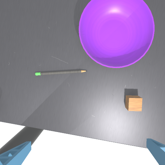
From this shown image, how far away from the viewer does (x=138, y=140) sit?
41.1 centimetres

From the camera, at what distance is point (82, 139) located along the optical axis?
1.072m

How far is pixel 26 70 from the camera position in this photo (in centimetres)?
41.0

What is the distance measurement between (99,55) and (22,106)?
0.854ft

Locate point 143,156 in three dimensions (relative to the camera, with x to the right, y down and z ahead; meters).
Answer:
(0.461, 0.560, 1.057)

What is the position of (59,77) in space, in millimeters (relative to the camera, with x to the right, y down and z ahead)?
(-63, -14, 406)

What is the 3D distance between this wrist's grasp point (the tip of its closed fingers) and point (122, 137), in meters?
0.333

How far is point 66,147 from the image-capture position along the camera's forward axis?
1.086 meters

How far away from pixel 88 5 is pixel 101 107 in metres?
0.267

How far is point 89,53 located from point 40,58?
0.143 metres

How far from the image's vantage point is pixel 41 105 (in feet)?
1.370

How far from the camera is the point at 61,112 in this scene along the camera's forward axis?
41.6 cm

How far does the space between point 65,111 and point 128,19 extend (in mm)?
306

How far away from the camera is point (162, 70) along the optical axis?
1.266 feet

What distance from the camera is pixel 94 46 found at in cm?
37.9

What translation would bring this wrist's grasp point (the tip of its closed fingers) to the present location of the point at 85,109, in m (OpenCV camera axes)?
(0.002, 0.025, 0.291)

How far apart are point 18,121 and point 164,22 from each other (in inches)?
19.43

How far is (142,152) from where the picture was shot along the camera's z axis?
105.5 cm

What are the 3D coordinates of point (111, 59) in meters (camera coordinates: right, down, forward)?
(0.076, -0.060, 0.373)

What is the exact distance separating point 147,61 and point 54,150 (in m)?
0.989
